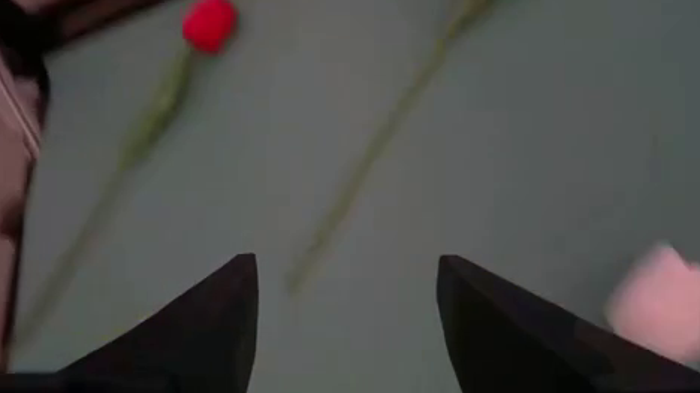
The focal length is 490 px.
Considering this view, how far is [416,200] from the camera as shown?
28.3cm

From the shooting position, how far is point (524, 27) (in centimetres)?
29.7

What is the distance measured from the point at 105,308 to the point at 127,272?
29 mm

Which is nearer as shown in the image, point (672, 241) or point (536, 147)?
point (672, 241)

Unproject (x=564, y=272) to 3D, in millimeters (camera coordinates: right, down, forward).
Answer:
(104, 37, 246)

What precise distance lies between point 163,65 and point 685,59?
0.351m

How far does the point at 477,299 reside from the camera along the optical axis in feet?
0.289

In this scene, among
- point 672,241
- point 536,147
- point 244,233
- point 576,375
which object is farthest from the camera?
point 244,233

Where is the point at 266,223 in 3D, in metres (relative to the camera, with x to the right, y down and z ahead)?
(-0.054, 0.017, 0.310)

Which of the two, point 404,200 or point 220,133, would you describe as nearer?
point 404,200

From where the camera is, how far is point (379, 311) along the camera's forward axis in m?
0.269

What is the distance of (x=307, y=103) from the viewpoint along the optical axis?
330 millimetres

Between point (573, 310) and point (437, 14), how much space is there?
0.644ft

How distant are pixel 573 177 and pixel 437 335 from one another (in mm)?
108

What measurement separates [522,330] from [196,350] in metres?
0.047

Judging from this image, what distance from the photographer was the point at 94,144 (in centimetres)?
38.7

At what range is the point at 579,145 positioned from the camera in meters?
0.264

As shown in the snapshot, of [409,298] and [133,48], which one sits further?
[133,48]

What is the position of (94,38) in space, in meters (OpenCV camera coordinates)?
(-0.238, -0.148, 0.429)

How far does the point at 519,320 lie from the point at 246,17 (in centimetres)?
35.6

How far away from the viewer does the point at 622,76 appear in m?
0.269

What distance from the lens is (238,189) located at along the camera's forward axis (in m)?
0.326

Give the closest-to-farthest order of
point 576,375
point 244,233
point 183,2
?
1. point 576,375
2. point 244,233
3. point 183,2
